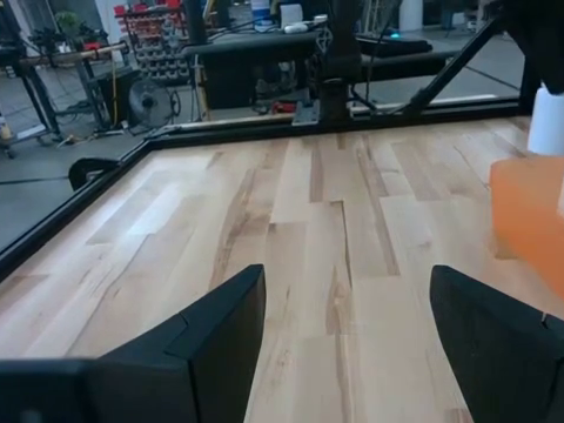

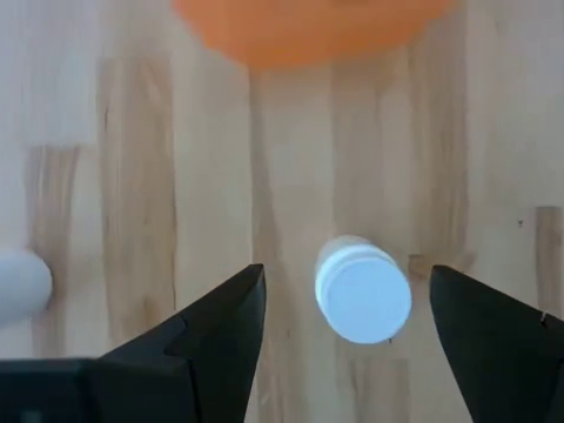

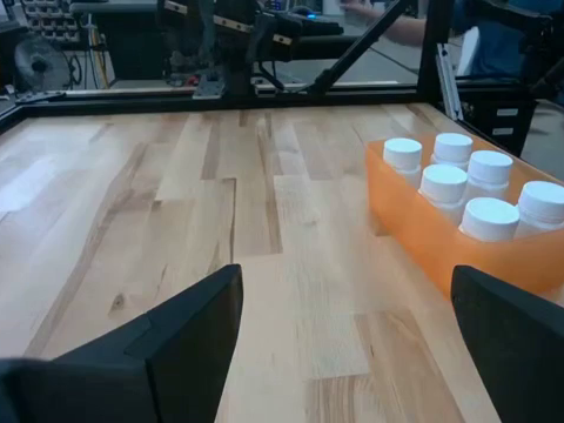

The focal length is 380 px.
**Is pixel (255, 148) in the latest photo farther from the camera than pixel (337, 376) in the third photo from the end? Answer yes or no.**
Yes.

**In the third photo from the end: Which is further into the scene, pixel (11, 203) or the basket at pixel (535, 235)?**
pixel (11, 203)

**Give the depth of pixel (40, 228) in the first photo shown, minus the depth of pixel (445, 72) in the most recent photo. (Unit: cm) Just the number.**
-16.6

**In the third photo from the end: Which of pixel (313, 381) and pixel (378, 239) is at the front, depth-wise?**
pixel (313, 381)

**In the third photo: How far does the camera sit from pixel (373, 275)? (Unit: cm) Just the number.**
30.6

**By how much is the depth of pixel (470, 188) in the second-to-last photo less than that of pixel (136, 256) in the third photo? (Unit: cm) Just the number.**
11.6

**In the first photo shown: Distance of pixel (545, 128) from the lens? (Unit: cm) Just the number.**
28.9

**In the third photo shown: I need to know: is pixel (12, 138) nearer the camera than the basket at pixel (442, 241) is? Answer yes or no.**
No.

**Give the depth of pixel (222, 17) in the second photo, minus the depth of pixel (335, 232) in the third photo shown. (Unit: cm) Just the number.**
-12.7

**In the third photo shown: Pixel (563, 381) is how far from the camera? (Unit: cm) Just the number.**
6.1

